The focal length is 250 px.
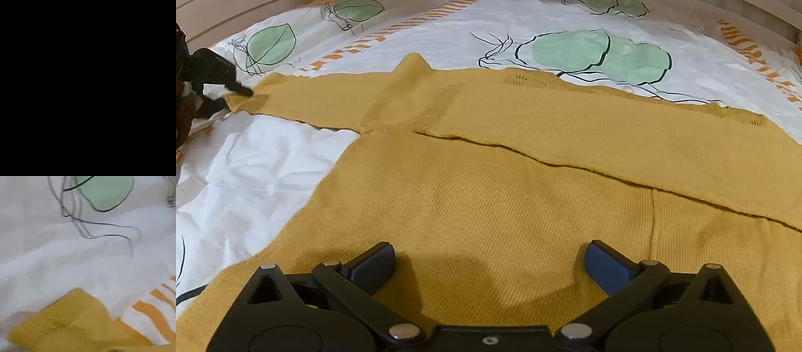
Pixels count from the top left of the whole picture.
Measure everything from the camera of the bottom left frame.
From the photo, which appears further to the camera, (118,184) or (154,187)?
(154,187)

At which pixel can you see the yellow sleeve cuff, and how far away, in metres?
(63, 323), 0.142 metres

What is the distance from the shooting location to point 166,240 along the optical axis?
32.9 centimetres

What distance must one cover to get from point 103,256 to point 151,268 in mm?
69

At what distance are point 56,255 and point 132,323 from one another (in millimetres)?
82

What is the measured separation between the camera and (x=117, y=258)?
9.45 inches

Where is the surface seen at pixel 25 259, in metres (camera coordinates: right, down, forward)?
(-0.043, -0.004, 0.166)

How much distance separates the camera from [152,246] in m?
0.30

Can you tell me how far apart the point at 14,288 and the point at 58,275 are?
4.0 cm

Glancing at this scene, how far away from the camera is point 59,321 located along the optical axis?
0.468ft

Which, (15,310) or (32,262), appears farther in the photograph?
(32,262)

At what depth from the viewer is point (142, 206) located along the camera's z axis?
323mm

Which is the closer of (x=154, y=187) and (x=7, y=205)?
(x=7, y=205)

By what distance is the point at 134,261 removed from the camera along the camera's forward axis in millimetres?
255

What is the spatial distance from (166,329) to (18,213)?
0.16 m

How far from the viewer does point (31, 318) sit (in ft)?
0.47

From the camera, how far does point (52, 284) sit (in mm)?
172

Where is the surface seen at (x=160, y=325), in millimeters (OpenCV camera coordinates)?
(65, 54, 211)
